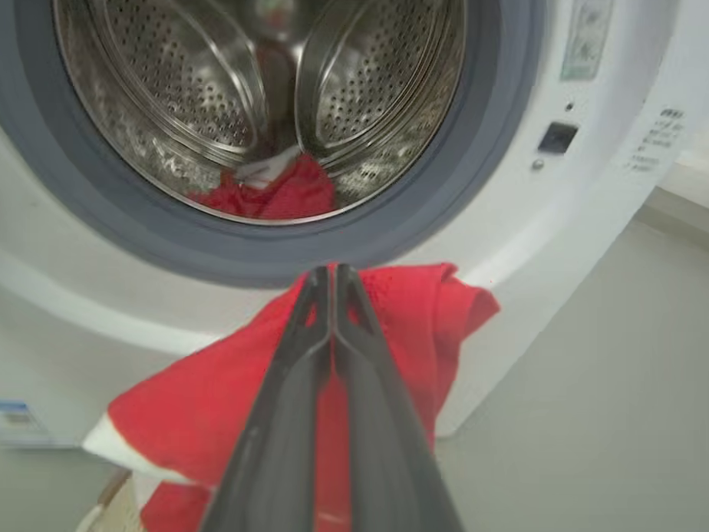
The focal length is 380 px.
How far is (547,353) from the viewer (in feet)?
2.614

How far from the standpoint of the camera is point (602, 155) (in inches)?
11.24

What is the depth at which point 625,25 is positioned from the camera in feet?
0.771

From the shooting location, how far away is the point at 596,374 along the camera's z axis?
777 millimetres

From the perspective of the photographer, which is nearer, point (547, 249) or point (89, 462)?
point (547, 249)

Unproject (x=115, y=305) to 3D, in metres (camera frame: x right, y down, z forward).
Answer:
(-0.215, 0.035, 0.332)

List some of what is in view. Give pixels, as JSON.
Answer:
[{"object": "red garment", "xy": [220, 402]}]

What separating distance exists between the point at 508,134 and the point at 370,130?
1.362ft

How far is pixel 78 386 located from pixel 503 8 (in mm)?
486

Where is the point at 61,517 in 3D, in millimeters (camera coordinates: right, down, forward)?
(-345, 297, 428)

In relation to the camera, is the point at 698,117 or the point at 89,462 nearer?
the point at 698,117

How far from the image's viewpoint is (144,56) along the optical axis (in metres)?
0.542

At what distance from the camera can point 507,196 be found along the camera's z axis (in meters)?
0.316

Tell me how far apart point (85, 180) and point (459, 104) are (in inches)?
11.29

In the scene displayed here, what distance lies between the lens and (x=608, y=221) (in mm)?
324

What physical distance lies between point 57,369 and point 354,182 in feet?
1.504

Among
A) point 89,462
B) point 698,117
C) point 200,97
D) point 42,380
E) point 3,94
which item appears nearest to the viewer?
point 3,94

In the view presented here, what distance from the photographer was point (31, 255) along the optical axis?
28.6 centimetres
